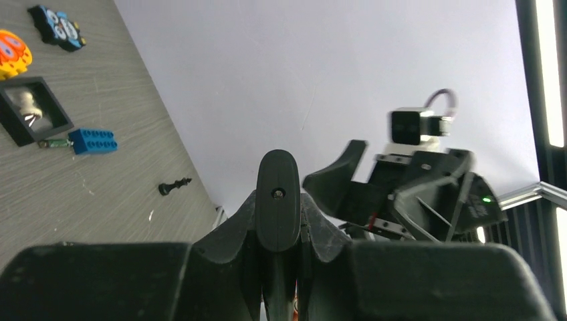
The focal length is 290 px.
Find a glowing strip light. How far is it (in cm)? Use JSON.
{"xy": [551, 91], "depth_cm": 201.8}
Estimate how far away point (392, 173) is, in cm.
33.8
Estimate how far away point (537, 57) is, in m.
2.06
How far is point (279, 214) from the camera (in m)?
0.09
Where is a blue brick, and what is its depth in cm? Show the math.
Location: (93, 140)
Edges: (72, 141), (115, 141)
Span in the image = 115 − 72 = 43 px
Actual span ≈ 5.9 cm
Depth = focal length × actual span / span in the image = 290 × 5.9 / 43 = 39.8 cm
